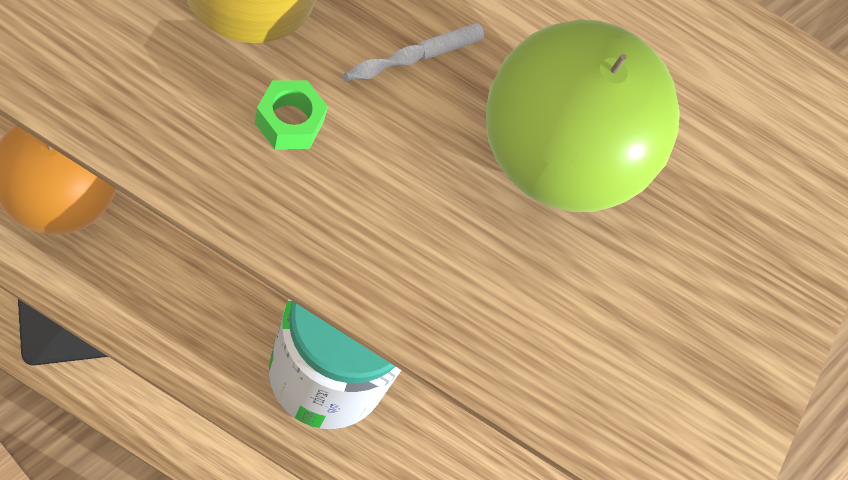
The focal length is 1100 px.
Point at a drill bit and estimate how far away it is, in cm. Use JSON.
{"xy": [418, 52], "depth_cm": 49.1}
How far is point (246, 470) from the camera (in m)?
0.95
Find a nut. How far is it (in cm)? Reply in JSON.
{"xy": [295, 98], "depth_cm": 46.7}
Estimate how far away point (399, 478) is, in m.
0.70
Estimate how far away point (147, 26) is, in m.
0.47
